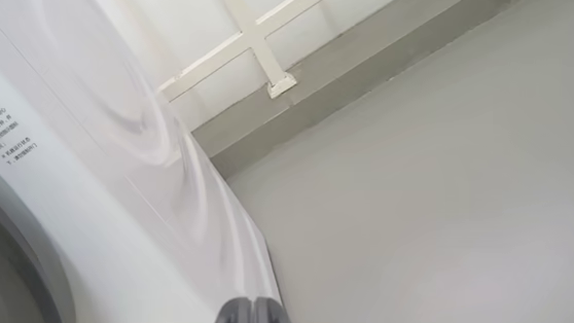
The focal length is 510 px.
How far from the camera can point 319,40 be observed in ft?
4.865

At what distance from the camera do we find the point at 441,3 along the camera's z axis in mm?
1295

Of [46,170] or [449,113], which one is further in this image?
[449,113]

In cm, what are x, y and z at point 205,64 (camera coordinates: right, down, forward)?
(-21.5, -24.1, 134.1)

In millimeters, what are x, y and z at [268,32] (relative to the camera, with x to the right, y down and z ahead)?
(-54, -311, 1341)

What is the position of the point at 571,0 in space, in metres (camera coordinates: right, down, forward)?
(0.566, -0.315, 1.154)

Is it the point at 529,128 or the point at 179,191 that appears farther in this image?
the point at 529,128

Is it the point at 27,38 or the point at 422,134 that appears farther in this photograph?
the point at 422,134

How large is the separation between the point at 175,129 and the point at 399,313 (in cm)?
43.5

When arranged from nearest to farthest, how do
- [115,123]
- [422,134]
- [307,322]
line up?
1. [115,123]
2. [307,322]
3. [422,134]

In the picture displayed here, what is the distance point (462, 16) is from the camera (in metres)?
1.266

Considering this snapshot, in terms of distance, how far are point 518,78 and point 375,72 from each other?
1.145 ft

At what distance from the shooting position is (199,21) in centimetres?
138.8

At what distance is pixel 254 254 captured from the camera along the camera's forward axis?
0.805 metres

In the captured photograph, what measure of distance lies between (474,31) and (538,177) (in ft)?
1.923

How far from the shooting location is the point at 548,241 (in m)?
0.671

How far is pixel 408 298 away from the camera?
69.8cm

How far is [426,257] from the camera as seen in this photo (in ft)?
2.455

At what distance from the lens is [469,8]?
126.1 cm

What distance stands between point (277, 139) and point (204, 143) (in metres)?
0.210

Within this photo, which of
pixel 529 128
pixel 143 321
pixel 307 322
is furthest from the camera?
pixel 529 128

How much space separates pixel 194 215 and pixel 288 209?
0.449m

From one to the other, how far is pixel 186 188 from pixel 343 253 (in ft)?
1.048
